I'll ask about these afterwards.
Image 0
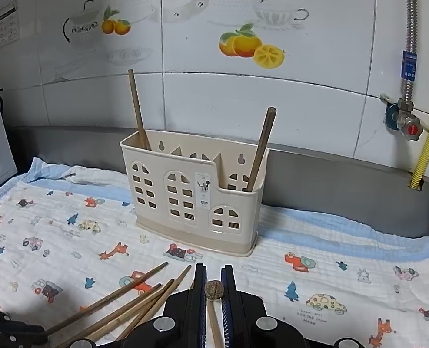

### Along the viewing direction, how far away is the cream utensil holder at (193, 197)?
338 mm.

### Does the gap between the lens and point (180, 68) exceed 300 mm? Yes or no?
Yes.

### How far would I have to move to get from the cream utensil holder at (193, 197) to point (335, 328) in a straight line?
241 mm.

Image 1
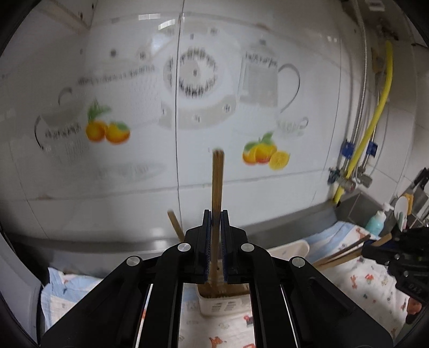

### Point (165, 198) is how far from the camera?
247 mm.

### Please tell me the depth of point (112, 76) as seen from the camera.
145 mm.

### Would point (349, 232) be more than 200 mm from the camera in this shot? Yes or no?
Yes.

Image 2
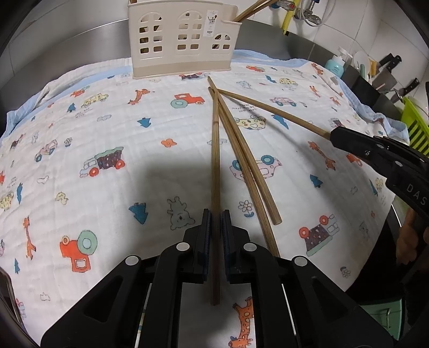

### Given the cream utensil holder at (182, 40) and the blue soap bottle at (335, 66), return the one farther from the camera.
The blue soap bottle.

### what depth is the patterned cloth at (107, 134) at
156 mm.

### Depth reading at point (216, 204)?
134 mm.

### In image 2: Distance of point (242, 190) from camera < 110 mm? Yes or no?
No.

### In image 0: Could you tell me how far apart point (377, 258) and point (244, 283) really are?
219 mm.

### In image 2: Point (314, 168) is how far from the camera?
174 mm.

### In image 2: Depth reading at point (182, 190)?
137 mm.

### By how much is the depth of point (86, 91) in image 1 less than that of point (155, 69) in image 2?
90 mm.

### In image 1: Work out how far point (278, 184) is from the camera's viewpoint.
307 mm.

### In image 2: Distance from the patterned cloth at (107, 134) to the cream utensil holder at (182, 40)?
188 mm.

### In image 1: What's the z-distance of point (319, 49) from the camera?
197 mm.

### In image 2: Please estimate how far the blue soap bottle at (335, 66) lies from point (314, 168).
478 mm.

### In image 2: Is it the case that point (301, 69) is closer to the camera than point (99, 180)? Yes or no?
No.

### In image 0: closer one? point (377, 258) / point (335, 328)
Point (335, 328).

